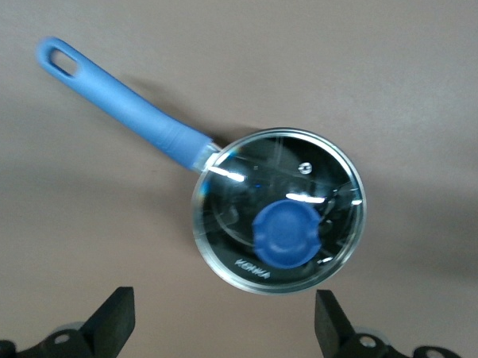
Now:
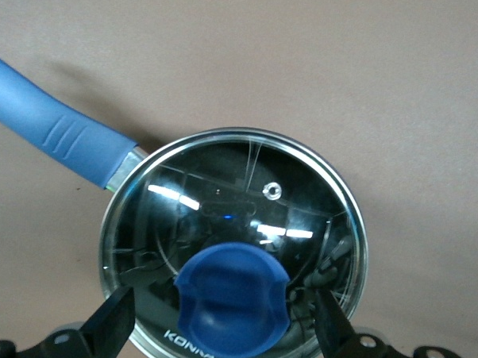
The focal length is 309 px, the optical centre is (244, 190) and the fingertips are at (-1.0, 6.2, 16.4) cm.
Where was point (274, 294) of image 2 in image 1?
[312, 228]
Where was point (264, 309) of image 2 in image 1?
[305, 237]
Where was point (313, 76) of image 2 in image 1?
[323, 83]
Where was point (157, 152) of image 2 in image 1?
[230, 146]
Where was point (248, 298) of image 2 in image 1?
[297, 231]
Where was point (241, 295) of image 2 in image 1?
[291, 230]
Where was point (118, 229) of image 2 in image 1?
[204, 198]
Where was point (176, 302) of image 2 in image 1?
[243, 241]
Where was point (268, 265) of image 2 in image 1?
[309, 211]
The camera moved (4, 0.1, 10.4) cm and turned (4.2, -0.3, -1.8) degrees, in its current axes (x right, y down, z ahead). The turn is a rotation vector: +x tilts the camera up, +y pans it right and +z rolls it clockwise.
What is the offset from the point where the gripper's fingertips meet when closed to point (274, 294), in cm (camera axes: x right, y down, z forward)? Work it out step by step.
In image 1: (312, 228)
Lens distortion: small
Without the rotation = (312, 228) rotated by (-4.2, 0.3, 1.8) degrees = (313, 253)
Parallax in y = 253 - 294 = -41 px
Pixels from centre = 253 - 190 = 63 px
Depth = (focal length * move down - pixels from centre * move ahead) / parallax = (309 * 0.1 - 63 * 10.4) / (-41) = (30.9 - 655.2) / (-41) = -624.3 / (-41) = 15.2 cm
Right of the camera = (x - centre x) * depth / focal length = (274 - 244) * 15.2 / 309 = 1.5 cm
Down from the camera = (y - centre y) * depth / focal length = (294 - 190) * 15.2 / 309 = 5.1 cm
Offset = (right, down, depth) - fingertips = (1.5, 5.1, 15.2) - (-1.0, 6.2, 16.4) = (2.5, -1.1, -1.2) cm
If I closed now, would that point be between the fingertips? maybe
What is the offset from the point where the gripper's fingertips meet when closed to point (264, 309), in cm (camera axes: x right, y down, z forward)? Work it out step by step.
In image 1: (305, 237)
Lens distortion: small
Without the rotation = (305, 237) rotated by (-4.2, 0.3, 1.8) degrees = (306, 262)
Parallax in y = 262 - 309 = -47 px
Pixels from centre = 262 - 190 = 72 px
Depth = (focal length * move down - pixels from centre * move ahead) / parallax = (309 * 0.1 - 72 * 10.4) / (-47) = (30.9 - 748.8) / (-47) = -717.9 / (-47) = 15.3 cm
Right of the camera = (x - centre x) * depth / focal length = (264 - 244) * 15.3 / 309 = 1.0 cm
Down from the camera = (y - centre y) * depth / focal length = (309 - 190) * 15.3 / 309 = 5.9 cm
Offset = (right, down, depth) - fingertips = (1.0, 5.9, 15.3) - (-1.0, 6.2, 16.4) = (2.0, -0.3, -1.1) cm
If I closed now, would that point be between the fingertips? maybe
